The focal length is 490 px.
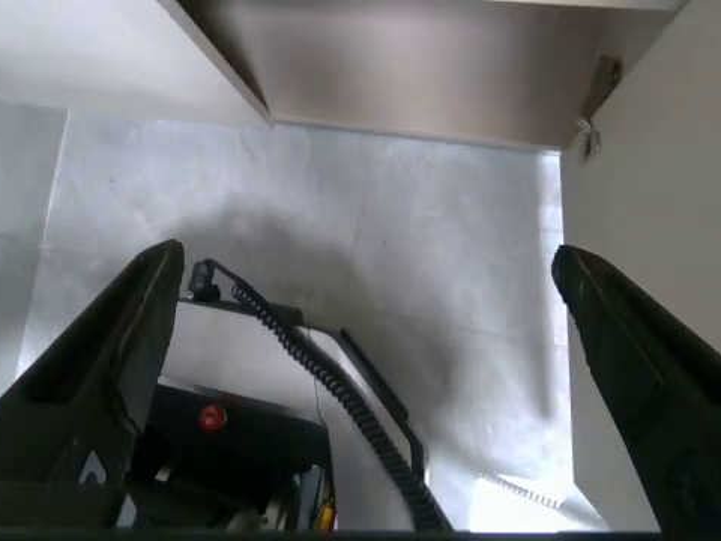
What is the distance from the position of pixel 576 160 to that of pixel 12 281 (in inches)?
34.57

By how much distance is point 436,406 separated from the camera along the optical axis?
71.9cm

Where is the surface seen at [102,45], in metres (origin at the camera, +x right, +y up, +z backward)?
(-0.251, 0.219, -0.459)

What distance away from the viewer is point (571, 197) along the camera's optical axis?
568 millimetres

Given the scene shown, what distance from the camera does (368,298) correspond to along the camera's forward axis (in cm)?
75.1

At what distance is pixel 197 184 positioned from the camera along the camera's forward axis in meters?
0.808

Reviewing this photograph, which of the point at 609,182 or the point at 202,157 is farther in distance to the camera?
the point at 202,157

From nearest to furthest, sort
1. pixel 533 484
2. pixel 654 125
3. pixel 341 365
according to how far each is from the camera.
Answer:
pixel 654 125, pixel 341 365, pixel 533 484

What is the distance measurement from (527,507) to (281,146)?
0.652 m

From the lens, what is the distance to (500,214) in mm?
728

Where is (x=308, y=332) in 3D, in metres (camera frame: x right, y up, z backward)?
(-0.055, -0.065, -0.508)

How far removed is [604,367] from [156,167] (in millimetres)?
837

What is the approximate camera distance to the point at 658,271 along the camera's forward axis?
0.366m

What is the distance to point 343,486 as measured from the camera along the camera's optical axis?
487 millimetres

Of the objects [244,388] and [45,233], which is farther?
[45,233]

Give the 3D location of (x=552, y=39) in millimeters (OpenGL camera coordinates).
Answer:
(230, 279, -598)

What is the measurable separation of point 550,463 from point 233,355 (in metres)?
0.469

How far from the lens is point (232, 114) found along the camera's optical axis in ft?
2.094

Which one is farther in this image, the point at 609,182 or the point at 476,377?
the point at 476,377

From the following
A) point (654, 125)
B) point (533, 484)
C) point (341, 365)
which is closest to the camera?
point (654, 125)

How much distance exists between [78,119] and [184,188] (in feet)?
0.796

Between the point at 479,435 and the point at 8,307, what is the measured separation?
793 mm

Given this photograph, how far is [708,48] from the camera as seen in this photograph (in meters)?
0.299
